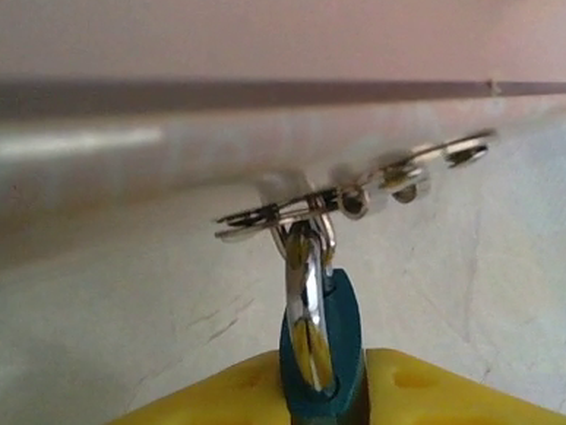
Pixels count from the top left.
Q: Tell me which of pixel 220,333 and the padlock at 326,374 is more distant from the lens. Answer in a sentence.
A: For pixel 220,333 versus the padlock at 326,374, the deeper object is pixel 220,333.
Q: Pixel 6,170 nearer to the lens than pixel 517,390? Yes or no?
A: Yes
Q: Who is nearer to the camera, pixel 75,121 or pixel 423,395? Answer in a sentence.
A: Pixel 75,121 and pixel 423,395 differ in depth, and the closer of them is pixel 75,121.
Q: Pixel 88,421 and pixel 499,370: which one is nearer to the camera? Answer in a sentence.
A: Of pixel 88,421 and pixel 499,370, nearest the camera position is pixel 88,421.
